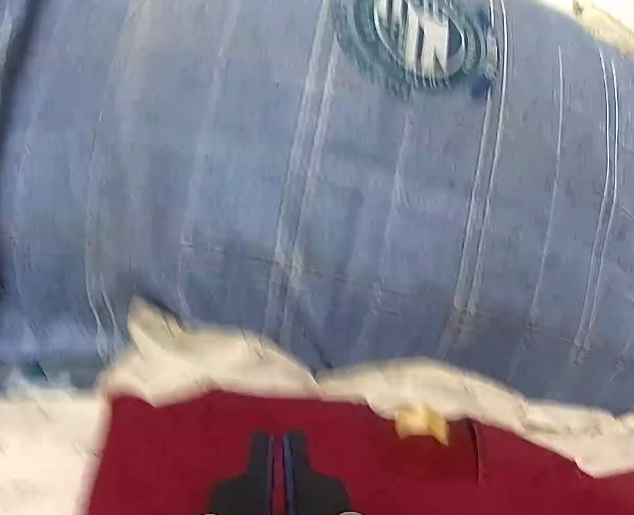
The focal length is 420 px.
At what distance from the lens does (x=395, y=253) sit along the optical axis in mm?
333

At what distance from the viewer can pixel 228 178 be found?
1.013 feet

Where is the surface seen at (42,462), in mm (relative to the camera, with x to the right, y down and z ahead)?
(-172, 122, 196)

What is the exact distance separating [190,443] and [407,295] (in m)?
0.204

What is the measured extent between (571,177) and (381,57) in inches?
8.42

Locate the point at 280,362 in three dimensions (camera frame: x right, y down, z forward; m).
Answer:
(-0.029, 0.085, 0.328)

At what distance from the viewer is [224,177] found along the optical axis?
308 millimetres

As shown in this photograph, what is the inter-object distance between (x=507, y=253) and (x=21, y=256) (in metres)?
0.418

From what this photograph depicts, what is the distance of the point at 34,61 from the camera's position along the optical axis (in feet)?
0.912

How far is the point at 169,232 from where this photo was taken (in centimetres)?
30.0

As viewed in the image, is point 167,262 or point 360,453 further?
point 167,262

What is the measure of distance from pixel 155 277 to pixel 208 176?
8.6cm

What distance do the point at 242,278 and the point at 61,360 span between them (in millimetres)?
178

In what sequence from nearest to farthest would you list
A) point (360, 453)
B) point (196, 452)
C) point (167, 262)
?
point (196, 452) → point (360, 453) → point (167, 262)

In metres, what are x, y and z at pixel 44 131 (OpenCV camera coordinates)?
(-0.220, -0.117, 0.286)

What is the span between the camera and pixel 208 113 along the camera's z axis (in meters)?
0.304

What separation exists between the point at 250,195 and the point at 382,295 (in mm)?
129

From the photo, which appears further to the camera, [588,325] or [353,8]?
[588,325]

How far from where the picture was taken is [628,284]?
371 mm

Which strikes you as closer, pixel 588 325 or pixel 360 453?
pixel 360 453

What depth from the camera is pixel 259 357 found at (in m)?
0.321

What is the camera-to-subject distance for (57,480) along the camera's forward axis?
0.187 meters

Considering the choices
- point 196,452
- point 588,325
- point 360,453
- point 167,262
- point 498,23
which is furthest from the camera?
point 588,325
